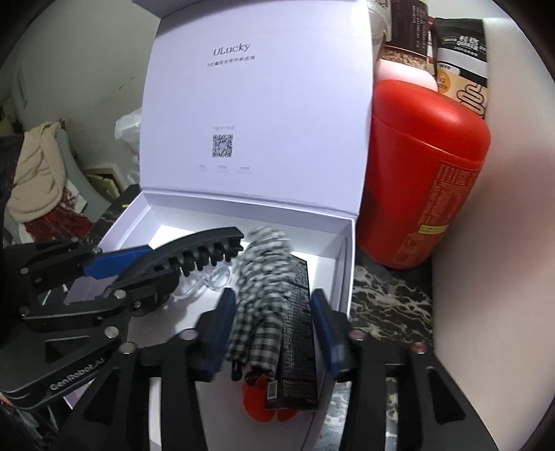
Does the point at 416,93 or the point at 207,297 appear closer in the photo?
the point at 416,93

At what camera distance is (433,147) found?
9.0 centimetres

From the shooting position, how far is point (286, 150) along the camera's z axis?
0.148 m

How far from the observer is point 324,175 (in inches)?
5.77

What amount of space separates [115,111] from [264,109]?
0.626m

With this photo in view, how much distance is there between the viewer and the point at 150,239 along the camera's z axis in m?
0.229

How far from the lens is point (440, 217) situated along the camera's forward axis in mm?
121

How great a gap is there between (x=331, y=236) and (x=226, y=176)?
10.0 cm

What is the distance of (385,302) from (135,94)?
661mm

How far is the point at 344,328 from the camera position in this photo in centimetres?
8.3

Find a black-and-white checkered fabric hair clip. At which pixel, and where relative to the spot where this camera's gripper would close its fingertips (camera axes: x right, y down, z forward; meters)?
[264, 278], offset (-0.008, -0.008, 0.016)

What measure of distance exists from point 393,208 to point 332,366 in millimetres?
120

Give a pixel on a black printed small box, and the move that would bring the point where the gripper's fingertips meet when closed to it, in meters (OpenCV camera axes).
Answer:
[298, 333], offset (0.014, 0.023, -0.008)

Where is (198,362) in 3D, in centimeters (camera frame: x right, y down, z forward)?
(-2.9, 4.8, 6.7)

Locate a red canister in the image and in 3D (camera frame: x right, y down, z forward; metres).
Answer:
(427,173), at (0.095, -0.039, 0.103)

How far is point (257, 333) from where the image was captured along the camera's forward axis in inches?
4.54

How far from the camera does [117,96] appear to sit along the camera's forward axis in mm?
386

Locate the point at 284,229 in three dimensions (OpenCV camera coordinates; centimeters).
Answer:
(0.9, -0.7, 18.4)

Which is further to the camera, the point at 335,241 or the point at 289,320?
the point at 335,241

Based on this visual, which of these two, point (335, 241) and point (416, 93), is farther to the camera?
point (335, 241)
